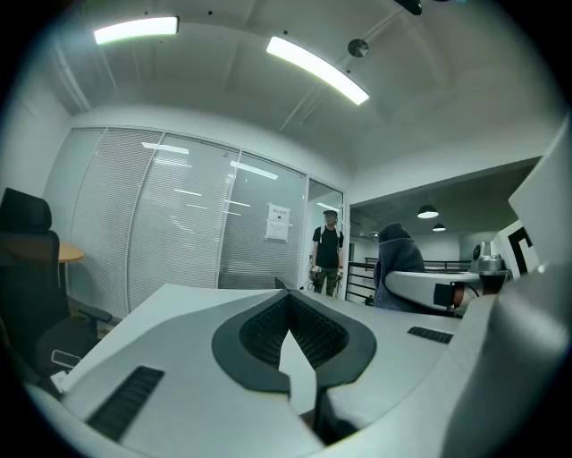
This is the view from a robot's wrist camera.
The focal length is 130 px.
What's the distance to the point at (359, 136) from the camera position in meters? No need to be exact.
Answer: approx. 2.6 metres
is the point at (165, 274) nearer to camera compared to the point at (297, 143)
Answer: yes
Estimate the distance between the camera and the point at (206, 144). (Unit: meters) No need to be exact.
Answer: approx. 1.5 metres
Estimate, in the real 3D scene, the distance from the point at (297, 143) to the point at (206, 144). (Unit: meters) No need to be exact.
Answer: approx. 1.5 metres
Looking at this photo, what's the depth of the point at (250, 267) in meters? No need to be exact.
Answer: approx. 1.6 metres
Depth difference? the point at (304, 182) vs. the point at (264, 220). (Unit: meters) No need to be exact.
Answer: approx. 0.4 metres
